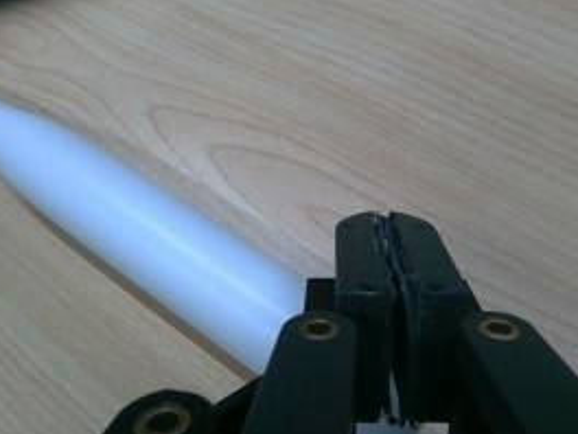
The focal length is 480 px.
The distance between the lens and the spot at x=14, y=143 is 15.3 cm.
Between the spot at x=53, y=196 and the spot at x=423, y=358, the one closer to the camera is the spot at x=423, y=358.
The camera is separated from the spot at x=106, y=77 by 17.7 cm.
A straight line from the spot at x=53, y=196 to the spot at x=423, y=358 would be 11.6 cm long.
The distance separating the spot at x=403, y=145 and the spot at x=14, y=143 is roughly 11.9 cm.
